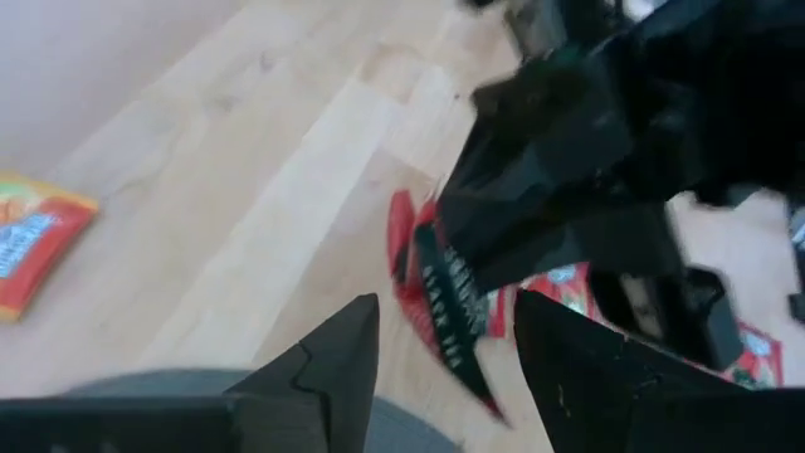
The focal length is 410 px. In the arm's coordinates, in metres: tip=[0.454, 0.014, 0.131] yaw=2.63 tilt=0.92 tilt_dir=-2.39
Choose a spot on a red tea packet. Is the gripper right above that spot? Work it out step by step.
Red tea packet: at (45, 214)
Going straight down, the gripper lands at: (443, 301)
Offset right in the image ≈ -0.150 m
Offset up in the image ≈ 0.067 m
Image right, in the arm's axes = (cos(yaw), sin(yaw)) = (cos(2.63), sin(2.63)) = (-0.872, 0.490)
Image up, in the arm's axes = (-sin(yaw), cos(yaw)) = (-0.490, -0.872)
Move = offset right · image right + offset up · image up = -0.150 · (-0.872, 0.490) + 0.067 · (-0.490, -0.872) = (0.098, -0.132) m
Goal = tip + move = (0.454, 0.014) + (0.098, -0.132) = (0.552, -0.118) m
Distance to move = √(0.098² + (-0.132)²) = 0.164 m
Lined up (within 0.02 m)? 0.164 ≥ 0.02, so no
